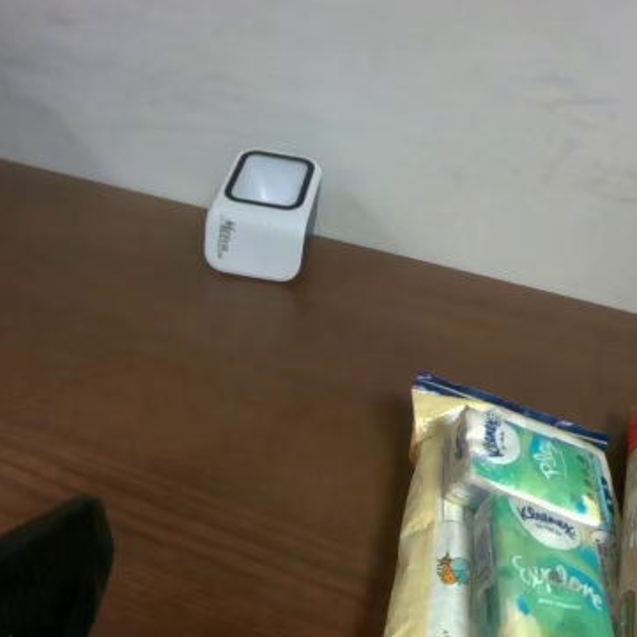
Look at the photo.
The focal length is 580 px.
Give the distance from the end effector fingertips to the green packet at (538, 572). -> 0.170m
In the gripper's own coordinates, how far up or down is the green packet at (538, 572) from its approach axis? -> down: 0.123m
